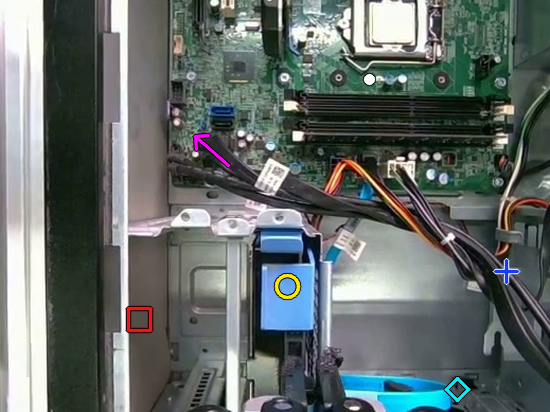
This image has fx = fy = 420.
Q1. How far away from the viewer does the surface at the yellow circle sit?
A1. About 164 mm from the camera.

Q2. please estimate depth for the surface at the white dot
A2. Around 301 mm.

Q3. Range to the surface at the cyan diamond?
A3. It's 308 mm away.

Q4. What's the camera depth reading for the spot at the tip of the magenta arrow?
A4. It's roughly 300 mm from the lens.

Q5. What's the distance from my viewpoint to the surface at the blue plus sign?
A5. The surface at the blue plus sign sits about 236 mm away.

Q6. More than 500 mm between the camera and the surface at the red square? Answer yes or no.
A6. no

